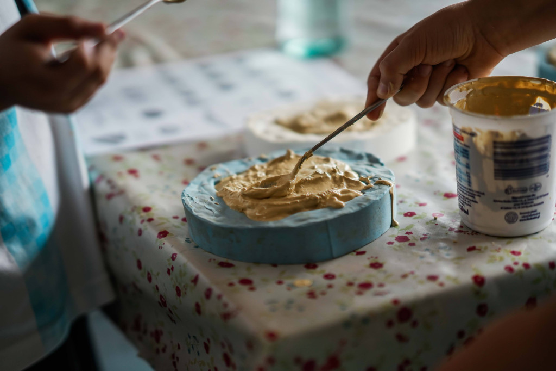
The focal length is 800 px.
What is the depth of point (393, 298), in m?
0.537
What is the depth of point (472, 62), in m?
0.662
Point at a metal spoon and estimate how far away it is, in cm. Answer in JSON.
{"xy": [288, 178], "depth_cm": 63.6}
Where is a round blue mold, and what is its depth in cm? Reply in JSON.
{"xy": [290, 228], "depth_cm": 57.5}
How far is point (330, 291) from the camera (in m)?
0.551
